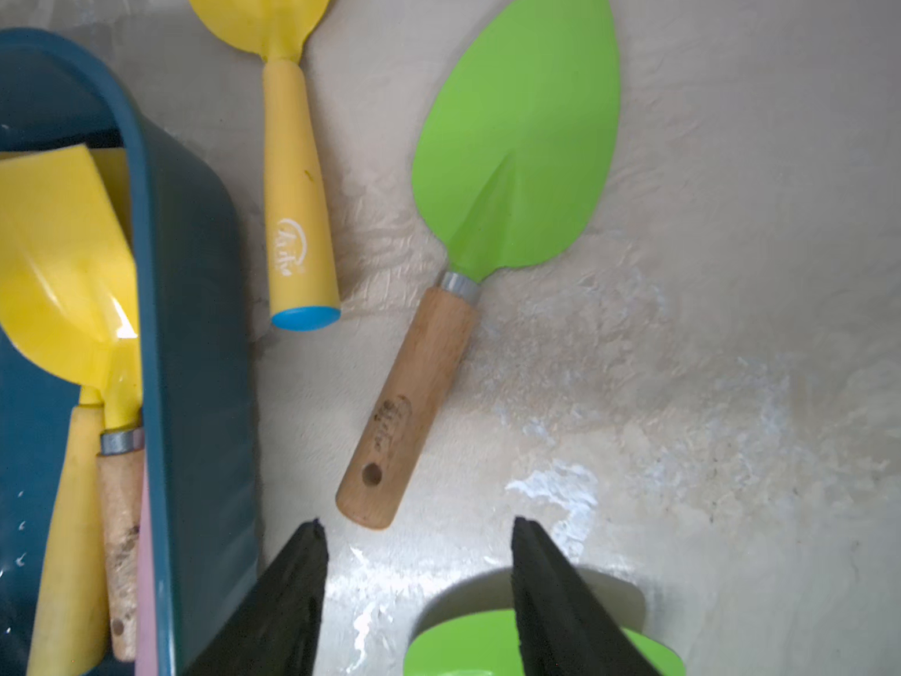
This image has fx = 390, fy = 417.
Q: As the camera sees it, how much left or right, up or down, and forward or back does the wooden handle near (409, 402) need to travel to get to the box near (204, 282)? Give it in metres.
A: left: 0.074 m, then up: 0.039 m, then forward: 0.003 m
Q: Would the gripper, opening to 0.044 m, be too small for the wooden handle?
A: nope
